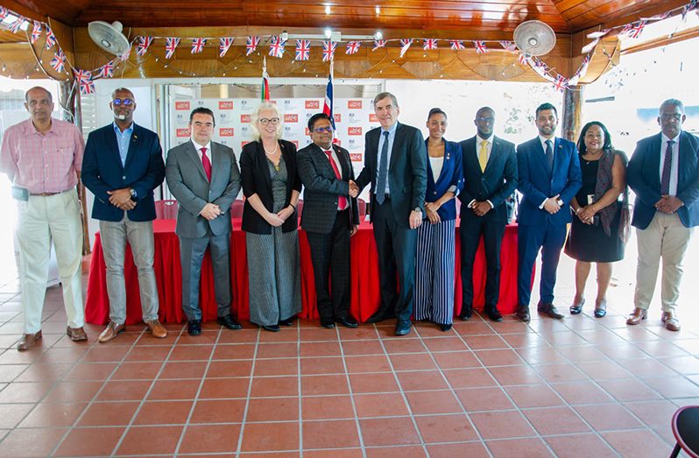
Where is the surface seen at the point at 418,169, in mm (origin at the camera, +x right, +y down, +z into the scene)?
(484, -419, 3590)

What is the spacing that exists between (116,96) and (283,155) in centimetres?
119

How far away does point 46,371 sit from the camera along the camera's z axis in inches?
126

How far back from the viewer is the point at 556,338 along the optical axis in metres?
3.77

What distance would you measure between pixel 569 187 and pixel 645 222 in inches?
26.1

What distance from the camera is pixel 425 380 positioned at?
3.12m

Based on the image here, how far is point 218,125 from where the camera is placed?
21.7ft

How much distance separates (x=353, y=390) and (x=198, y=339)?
136 cm

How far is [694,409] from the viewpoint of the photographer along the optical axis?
1.81 meters

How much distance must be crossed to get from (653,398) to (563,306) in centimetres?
167

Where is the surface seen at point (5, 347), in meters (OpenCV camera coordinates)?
(-2.42, 0.83, 3.60)

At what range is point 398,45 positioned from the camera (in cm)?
604

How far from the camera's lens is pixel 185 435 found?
8.26 ft

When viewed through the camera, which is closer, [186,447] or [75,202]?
[186,447]

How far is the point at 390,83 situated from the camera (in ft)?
21.5

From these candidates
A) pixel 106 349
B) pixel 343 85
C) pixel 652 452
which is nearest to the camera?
pixel 652 452

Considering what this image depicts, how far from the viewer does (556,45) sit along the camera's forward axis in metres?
5.81

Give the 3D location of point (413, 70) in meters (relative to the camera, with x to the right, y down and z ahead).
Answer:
(0.81, -1.98, 6.38)

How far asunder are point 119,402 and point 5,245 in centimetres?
582

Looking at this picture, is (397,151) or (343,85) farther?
(343,85)

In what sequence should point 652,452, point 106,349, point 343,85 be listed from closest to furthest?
point 652,452, point 106,349, point 343,85

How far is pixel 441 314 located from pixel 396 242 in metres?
0.69
